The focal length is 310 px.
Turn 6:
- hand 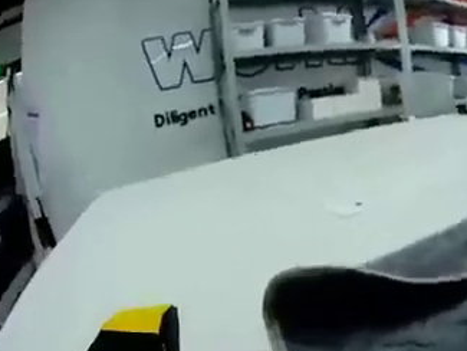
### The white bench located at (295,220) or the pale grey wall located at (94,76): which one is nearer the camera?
the white bench

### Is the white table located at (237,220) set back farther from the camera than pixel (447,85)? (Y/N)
N

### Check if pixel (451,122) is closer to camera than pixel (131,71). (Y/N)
Y

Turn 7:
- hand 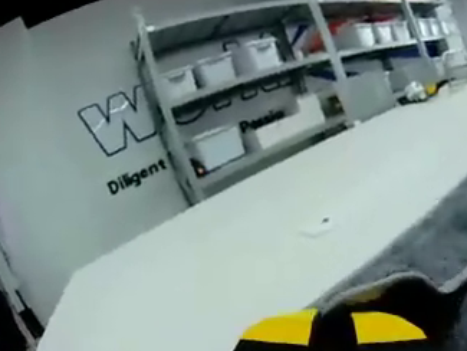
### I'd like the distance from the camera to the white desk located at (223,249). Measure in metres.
0.45 m

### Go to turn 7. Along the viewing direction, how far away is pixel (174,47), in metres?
2.51 m

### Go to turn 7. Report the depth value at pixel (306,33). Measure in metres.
3.07 m

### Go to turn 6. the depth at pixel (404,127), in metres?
0.94 m

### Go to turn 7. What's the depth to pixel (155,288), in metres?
0.42 m

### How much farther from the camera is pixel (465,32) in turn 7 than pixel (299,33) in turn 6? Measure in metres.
1.77 m

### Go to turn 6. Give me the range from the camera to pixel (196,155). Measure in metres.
2.62 m

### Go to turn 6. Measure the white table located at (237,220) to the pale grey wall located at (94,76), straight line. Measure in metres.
2.34 m

